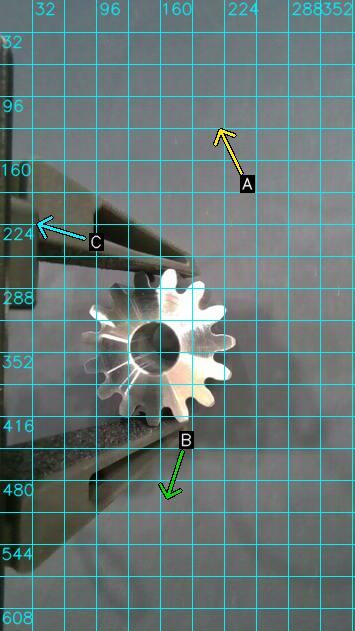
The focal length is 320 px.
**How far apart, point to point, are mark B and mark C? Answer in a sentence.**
They're about 0.130 m apart.

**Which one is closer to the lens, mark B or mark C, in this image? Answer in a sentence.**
Mark C is the nearer one.

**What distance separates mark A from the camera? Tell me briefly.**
About 0.164 m from the camera.

